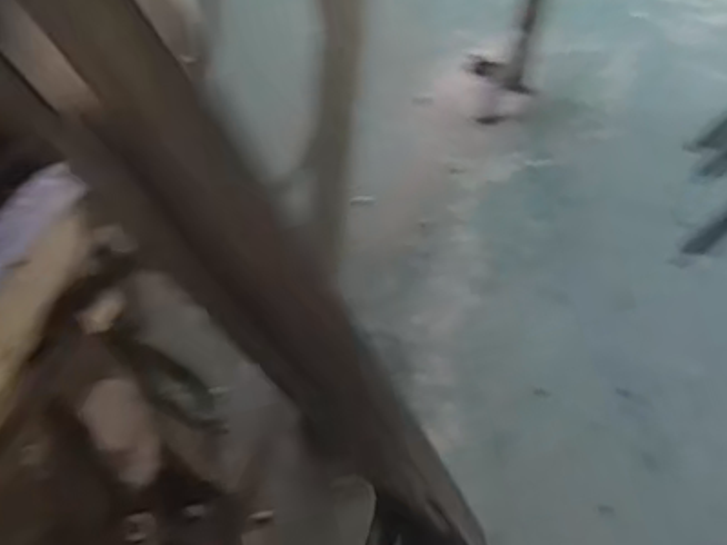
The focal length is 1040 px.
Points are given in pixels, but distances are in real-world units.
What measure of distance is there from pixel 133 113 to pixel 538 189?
40.17 inches

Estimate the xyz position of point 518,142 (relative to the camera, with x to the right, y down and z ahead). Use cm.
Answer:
(32.4, -28.4, 221.9)

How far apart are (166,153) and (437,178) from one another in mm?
770

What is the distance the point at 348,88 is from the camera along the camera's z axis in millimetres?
1175

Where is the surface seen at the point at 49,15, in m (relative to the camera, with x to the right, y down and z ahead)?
(-0.414, -0.339, 1.322)

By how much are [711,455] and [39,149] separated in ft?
3.75

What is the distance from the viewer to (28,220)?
45.64 inches

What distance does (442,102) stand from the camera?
222.3 cm

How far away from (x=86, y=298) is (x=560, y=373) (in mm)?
895

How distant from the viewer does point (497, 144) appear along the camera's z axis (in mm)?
2202

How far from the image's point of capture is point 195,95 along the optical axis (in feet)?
4.75

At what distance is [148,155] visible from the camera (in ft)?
4.80

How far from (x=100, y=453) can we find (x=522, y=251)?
3.185 feet

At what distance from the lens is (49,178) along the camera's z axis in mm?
1216

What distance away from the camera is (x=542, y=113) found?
222.5 centimetres

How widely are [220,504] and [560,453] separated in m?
0.51

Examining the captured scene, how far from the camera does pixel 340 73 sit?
1.16 m

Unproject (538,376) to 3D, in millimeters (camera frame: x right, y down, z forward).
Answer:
(299, 172, 1872)
